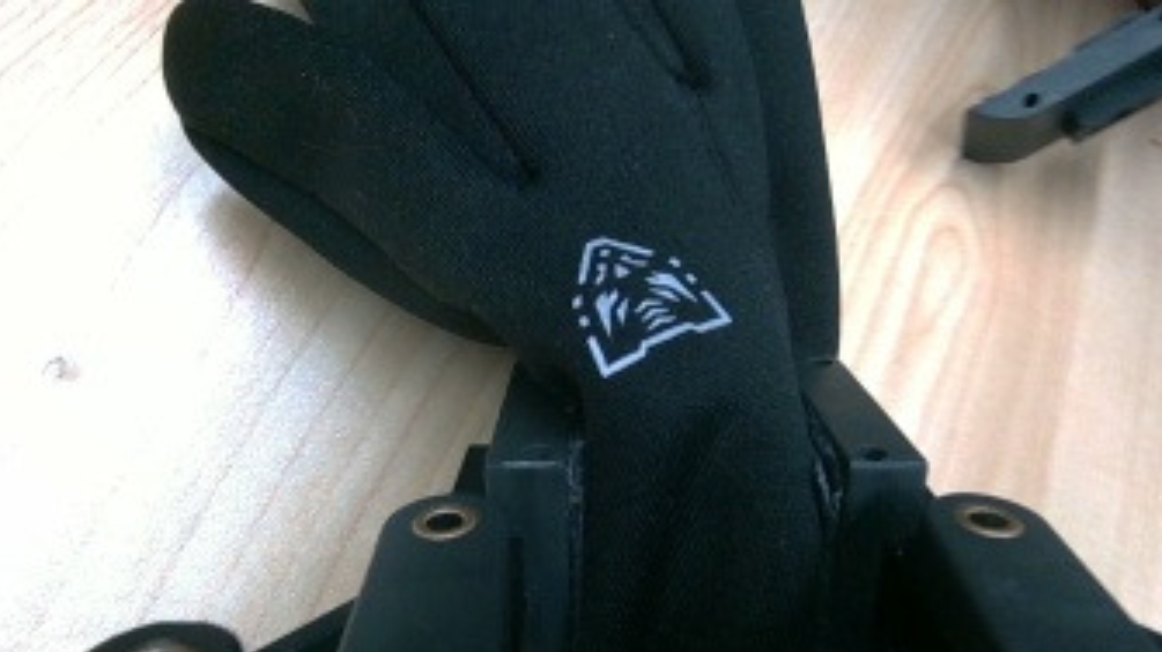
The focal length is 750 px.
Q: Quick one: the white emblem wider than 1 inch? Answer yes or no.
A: no
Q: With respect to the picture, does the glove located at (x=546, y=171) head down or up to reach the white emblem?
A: down
